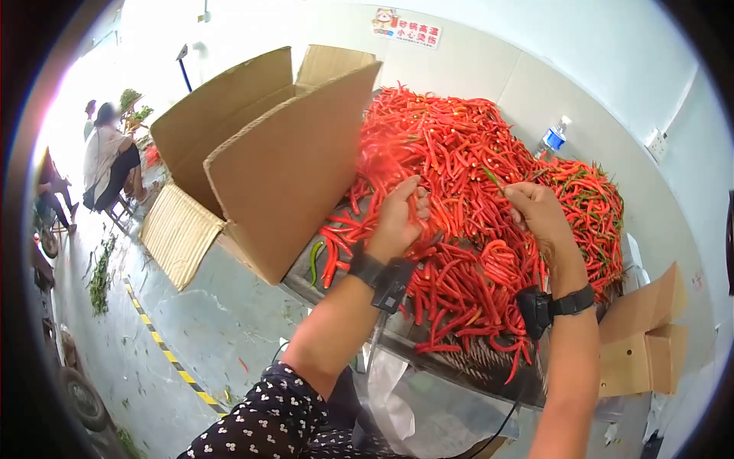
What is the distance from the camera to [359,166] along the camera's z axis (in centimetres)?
45.6

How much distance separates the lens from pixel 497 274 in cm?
40.1

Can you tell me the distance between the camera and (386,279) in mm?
298

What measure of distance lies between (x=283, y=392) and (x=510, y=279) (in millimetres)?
407

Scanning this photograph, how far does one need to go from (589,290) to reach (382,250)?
0.289 metres

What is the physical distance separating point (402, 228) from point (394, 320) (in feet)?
0.461

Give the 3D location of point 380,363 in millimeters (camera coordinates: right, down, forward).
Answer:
(-12, 208, 369)

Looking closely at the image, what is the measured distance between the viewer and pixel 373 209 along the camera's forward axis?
0.413m

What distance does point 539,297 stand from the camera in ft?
0.807

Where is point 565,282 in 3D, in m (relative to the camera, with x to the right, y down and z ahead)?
(0.214, 0.048, 0.222)

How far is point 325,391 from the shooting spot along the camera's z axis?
0.241 m

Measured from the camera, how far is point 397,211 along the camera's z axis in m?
0.342

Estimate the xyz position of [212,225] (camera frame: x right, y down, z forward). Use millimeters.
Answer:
(-166, -17, 176)

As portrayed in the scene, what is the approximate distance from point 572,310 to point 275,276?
40.3cm

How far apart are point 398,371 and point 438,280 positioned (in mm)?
178

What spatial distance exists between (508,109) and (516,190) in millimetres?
828

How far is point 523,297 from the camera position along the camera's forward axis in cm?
25.8

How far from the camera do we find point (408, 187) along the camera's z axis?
0.361 meters
